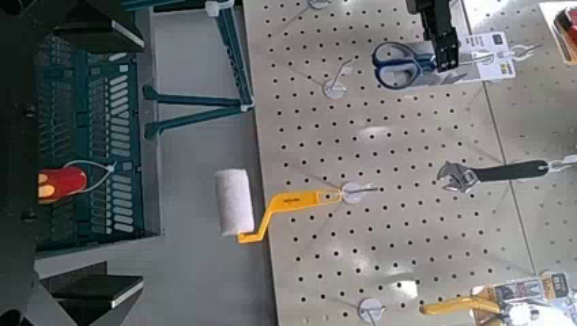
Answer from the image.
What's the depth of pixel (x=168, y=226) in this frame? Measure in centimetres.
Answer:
47.2 cm
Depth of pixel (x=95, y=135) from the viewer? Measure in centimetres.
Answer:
33.1 cm
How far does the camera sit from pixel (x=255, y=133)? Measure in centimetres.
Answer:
50.6 cm
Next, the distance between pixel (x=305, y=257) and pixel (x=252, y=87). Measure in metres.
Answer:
0.286 m
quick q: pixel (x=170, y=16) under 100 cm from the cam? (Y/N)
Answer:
Y
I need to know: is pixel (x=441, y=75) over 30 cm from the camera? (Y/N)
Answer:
Y
